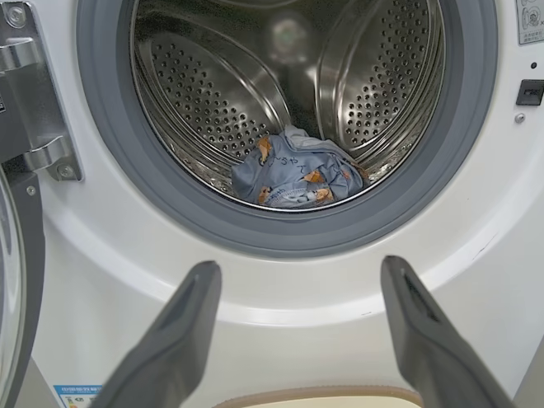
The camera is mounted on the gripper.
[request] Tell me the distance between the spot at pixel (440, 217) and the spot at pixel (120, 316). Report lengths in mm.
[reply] 334
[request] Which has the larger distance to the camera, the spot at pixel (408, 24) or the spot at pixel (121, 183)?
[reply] spot at pixel (408, 24)
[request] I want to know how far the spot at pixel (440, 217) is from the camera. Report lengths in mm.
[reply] 388
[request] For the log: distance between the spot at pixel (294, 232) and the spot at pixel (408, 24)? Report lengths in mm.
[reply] 431
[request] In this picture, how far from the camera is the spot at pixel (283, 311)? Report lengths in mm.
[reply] 440
